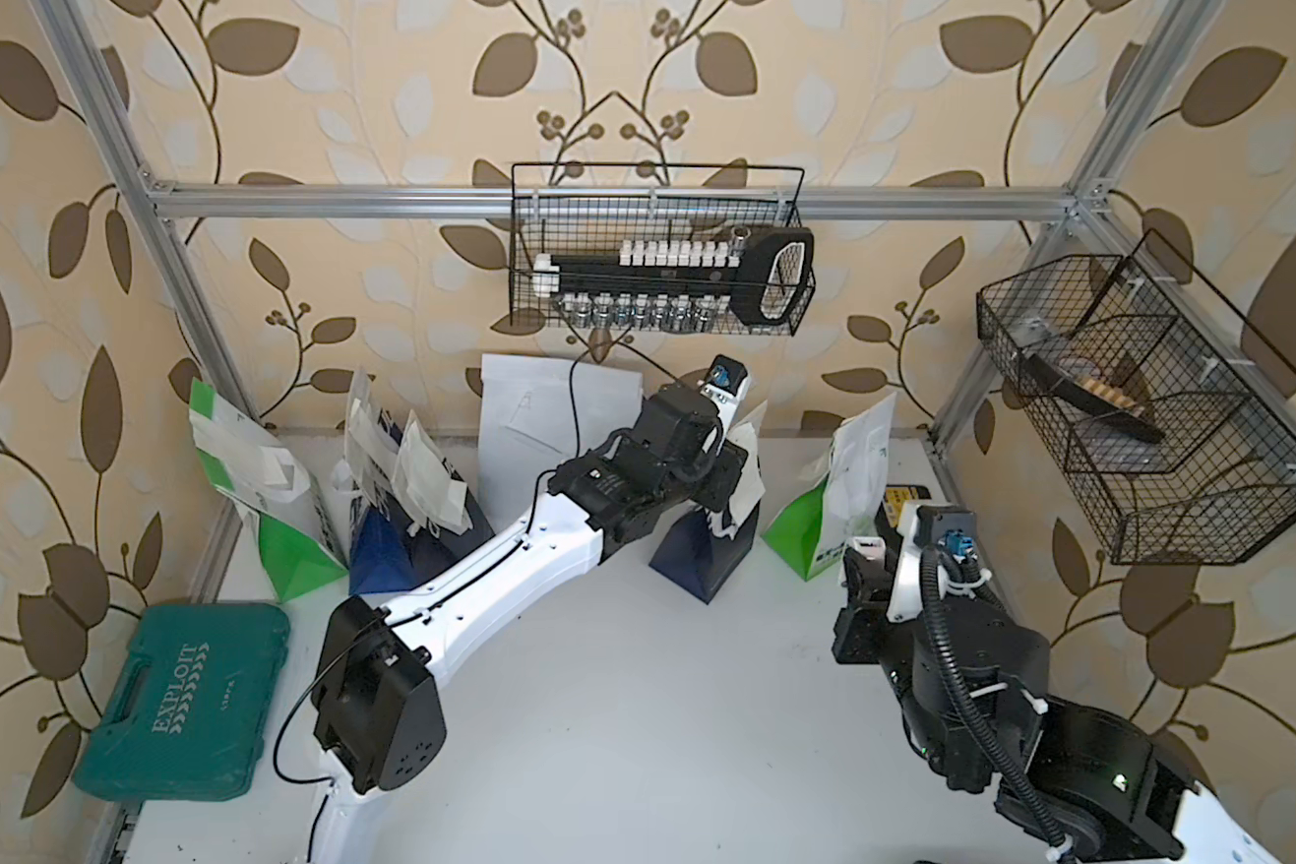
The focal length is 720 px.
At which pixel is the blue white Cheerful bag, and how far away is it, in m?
(372, 432), 0.947 m
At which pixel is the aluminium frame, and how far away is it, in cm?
(1093, 207), 89.8 cm
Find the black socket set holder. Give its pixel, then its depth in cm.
(758, 274), 84.8 cm
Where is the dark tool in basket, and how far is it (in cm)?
(1082, 381), 76.1 cm
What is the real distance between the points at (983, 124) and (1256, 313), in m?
0.359
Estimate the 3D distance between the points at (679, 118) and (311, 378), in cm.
68.3
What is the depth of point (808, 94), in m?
0.848
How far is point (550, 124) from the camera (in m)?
0.877
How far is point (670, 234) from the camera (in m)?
0.980
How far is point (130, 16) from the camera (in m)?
0.802
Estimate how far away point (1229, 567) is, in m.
0.690
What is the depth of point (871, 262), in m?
0.996
